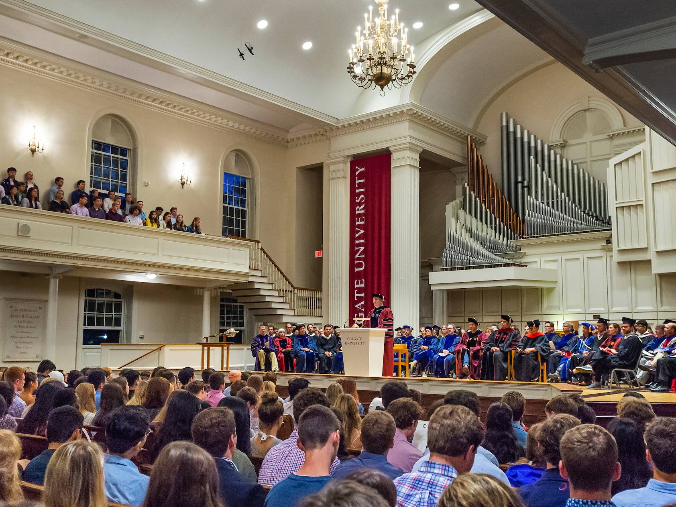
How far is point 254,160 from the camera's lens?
18.1 meters

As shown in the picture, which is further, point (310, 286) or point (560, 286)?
point (310, 286)

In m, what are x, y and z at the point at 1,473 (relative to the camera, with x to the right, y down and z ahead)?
(-1.21, 0.79, 2.54)

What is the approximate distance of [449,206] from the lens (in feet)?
54.8

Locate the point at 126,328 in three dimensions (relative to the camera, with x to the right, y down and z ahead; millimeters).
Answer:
(-4624, 1640, 15450)

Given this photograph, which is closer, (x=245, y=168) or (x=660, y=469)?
(x=660, y=469)

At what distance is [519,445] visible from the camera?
4.07 metres

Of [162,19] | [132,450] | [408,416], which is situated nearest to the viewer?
[132,450]

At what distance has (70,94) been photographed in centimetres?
1459

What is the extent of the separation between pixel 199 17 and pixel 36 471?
501 inches

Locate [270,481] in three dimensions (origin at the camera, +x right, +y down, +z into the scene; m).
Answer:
(-0.35, 1.18, 3.66)

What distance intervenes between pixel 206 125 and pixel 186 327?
4854 millimetres

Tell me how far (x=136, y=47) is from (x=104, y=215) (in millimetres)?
3301

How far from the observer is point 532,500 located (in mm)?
2849

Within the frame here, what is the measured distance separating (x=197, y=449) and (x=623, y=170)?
13.2 meters

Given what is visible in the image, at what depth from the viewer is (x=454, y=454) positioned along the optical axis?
2607mm

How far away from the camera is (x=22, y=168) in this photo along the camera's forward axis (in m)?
13.7

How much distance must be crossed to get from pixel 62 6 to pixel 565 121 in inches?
441

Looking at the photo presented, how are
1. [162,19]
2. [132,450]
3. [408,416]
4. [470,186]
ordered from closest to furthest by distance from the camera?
[132,450]
[408,416]
[162,19]
[470,186]

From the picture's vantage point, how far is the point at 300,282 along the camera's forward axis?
18600 millimetres

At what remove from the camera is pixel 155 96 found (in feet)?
51.9

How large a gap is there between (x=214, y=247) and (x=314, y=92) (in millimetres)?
4648

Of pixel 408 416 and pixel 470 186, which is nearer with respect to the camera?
pixel 408 416
